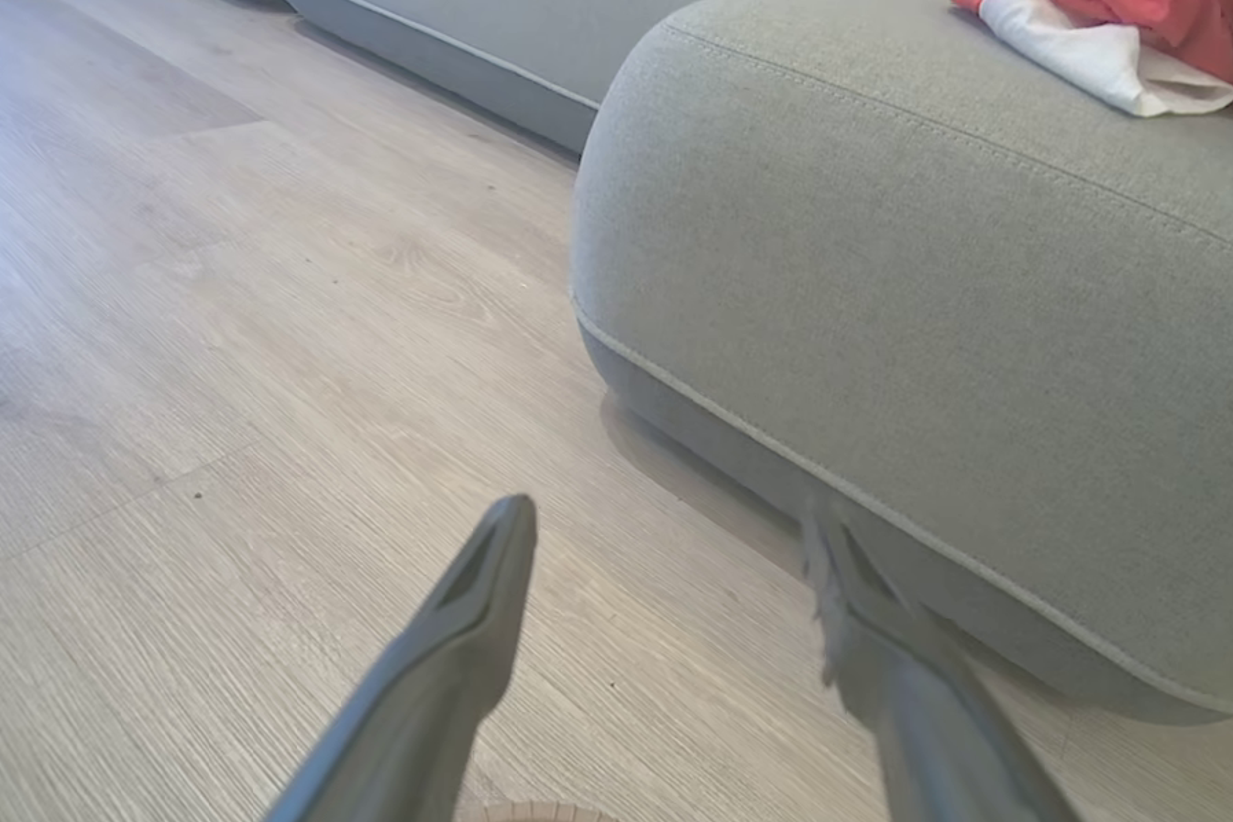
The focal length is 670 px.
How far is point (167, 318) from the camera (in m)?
0.629
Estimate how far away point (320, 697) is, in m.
0.406
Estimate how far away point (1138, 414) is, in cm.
33.7
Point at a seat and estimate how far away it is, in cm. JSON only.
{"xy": [1050, 342], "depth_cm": 34.8}
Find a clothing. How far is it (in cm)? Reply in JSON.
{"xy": [1203, 22], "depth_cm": 35.9}
